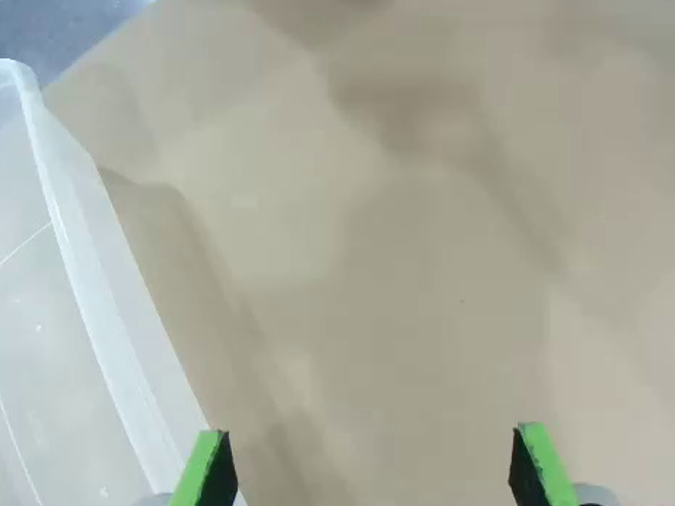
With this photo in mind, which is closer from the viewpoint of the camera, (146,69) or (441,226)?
(441,226)

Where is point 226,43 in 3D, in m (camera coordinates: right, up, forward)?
(-0.073, 0.137, 0.320)

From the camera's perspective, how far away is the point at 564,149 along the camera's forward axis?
0.265 m

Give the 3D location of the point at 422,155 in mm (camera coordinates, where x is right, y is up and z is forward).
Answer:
(45, 53, 278)

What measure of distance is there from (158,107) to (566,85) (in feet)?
0.821

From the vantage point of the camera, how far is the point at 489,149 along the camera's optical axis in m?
0.272

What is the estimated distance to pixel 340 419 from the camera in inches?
10.02

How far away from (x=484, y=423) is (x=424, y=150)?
0.479 feet

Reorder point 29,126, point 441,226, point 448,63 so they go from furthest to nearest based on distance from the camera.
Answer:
point 448,63 > point 441,226 > point 29,126

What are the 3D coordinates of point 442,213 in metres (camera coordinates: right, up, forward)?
(0.054, 0.021, 0.269)

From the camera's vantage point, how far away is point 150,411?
7.00 inches

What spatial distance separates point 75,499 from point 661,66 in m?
0.445

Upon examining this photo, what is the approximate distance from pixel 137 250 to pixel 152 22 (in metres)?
0.169

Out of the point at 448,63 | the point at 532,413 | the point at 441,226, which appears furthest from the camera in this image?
the point at 448,63

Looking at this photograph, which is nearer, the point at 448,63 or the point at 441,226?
the point at 441,226

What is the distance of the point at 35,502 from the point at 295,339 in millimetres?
209

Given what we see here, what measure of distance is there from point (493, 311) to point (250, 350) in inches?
5.00

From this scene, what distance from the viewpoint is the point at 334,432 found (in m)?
0.254

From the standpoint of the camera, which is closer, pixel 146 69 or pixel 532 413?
pixel 532 413

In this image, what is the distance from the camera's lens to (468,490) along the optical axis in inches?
9.26

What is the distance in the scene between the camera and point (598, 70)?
0.271 m

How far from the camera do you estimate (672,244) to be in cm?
24.2

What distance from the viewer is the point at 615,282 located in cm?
24.4
